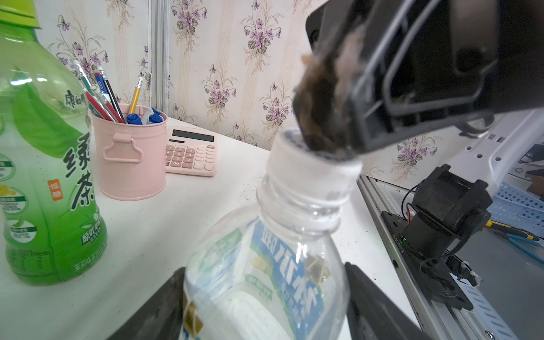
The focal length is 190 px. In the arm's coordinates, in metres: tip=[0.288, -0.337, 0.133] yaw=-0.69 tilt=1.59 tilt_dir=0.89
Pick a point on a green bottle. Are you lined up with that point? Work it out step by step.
Green bottle: at (50, 165)
Spot straight below the gripper: below the image
Offset right in the image ≈ -0.163 m
Offset up in the image ≈ 0.062 m
Image right, in the arm's axes = (cos(yaw), sin(yaw)) = (cos(-0.69), sin(-0.69)) = (0.771, -0.637)
Image up, in the arm's axes = (-sin(yaw), cos(yaw)) = (0.637, 0.771)
Move = offset right · image right + offset up · image up = -0.163 · (0.771, -0.637) + 0.062 · (0.637, 0.771) = (-0.086, 0.152) m
New position = tip + move = (0.288, -0.337) + (-0.086, 0.152) = (0.202, -0.185) m
Distance to move = √((-0.086)² + 0.152²) = 0.175 m
Lined up (within 0.02 m)? 0.175 ≥ 0.02, so no
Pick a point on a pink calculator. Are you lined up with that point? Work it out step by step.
Pink calculator: at (191, 153)
Spot straight below the gripper: below the image
Offset right in the image ≈ -0.151 m
Offset up in the image ≈ 0.334 m
Image right, in the arm's axes = (cos(yaw), sin(yaw)) = (cos(-0.69), sin(-0.69)) = (0.771, -0.637)
Image up, in the arm's axes = (-sin(yaw), cos(yaw)) = (0.637, 0.771)
Move = offset right · image right + offset up · image up = -0.151 · (0.771, -0.637) + 0.334 · (0.637, 0.771) = (0.096, 0.354) m
New position = tip + move = (0.288, -0.337) + (0.096, 0.354) = (0.384, 0.017) m
Distance to move = √(0.096² + 0.354²) = 0.367 m
Lined up (within 0.02 m)? 0.367 ≥ 0.02, so no
